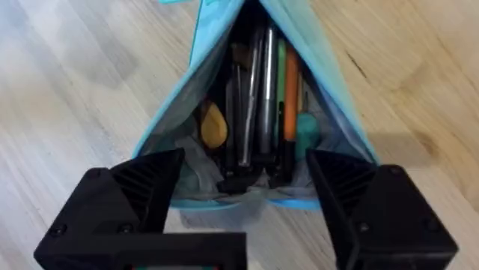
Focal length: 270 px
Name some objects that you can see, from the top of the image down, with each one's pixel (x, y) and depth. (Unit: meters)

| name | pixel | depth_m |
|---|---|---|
| green pen | [281, 44] | 0.214 |
| silver metal pen | [256, 53] | 0.215 |
| orange pen | [292, 61] | 0.216 |
| silver metal pen | [267, 104] | 0.215 |
| yellow oval object | [213, 127] | 0.220 |
| teal plastic object | [307, 130] | 0.220 |

